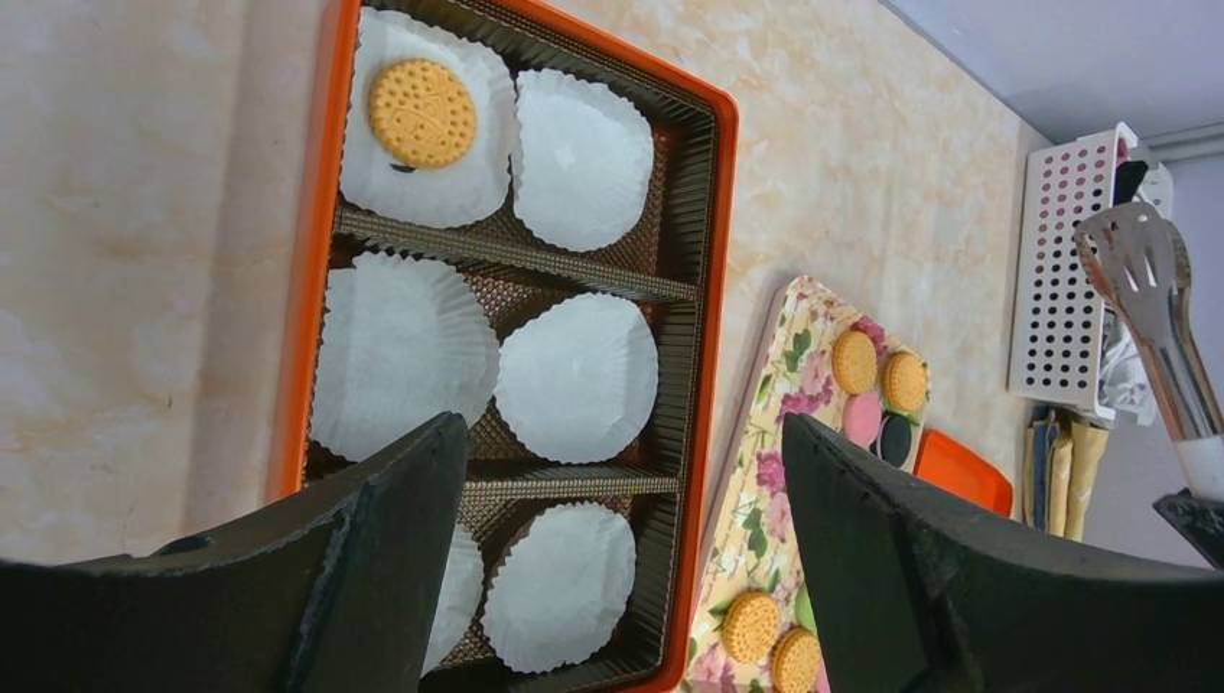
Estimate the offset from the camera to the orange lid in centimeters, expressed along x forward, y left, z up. (60.6, -32.0, -11.6)
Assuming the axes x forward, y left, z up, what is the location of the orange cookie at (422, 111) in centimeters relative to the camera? (28.2, 9.1, 10.7)
